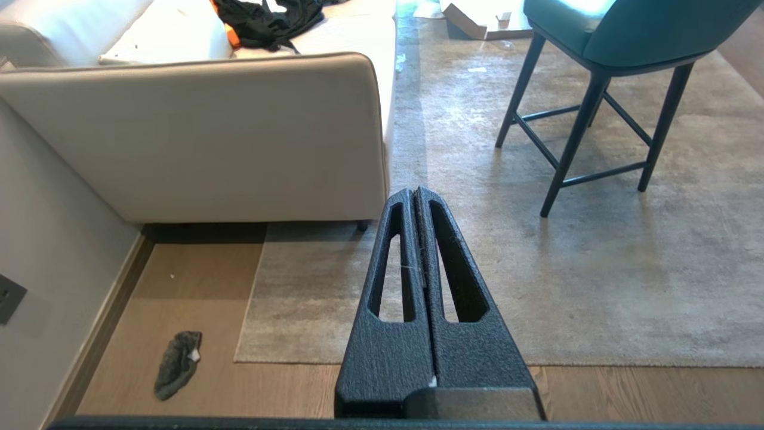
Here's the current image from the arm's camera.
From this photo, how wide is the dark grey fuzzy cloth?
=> Approximately 9.8 cm.
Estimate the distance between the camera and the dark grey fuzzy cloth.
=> About 106.9 cm from the camera.
